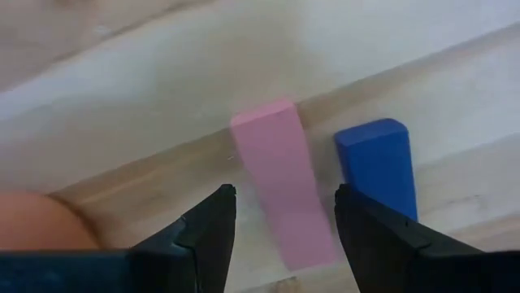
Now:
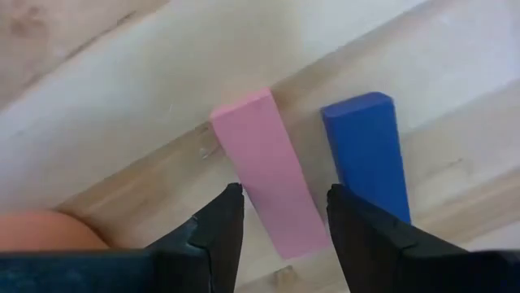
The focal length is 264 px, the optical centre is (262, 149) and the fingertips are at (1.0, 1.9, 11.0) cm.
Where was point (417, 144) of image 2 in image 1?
[432, 176]
